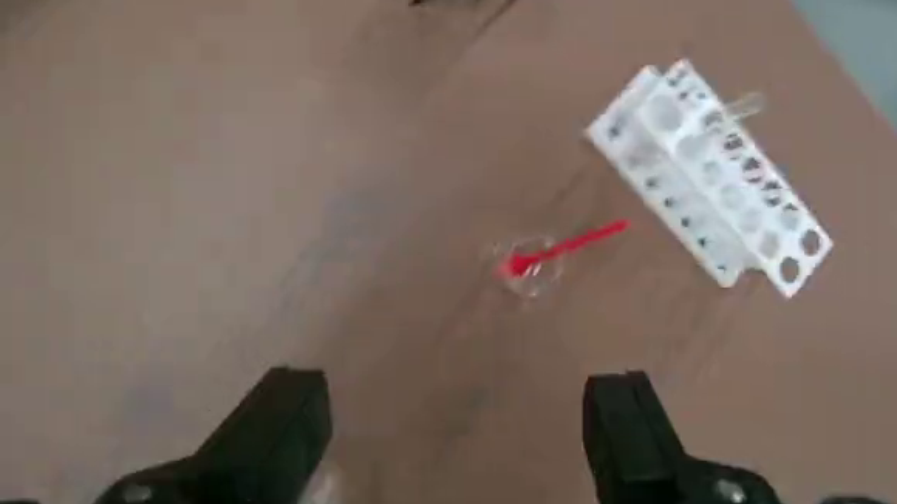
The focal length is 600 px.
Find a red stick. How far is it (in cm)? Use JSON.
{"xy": [517, 265], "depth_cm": 54.1}
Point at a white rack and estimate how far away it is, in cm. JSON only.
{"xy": [668, 135], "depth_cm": 49.4}
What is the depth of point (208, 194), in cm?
47.5
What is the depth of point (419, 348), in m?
0.52
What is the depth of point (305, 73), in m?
0.50
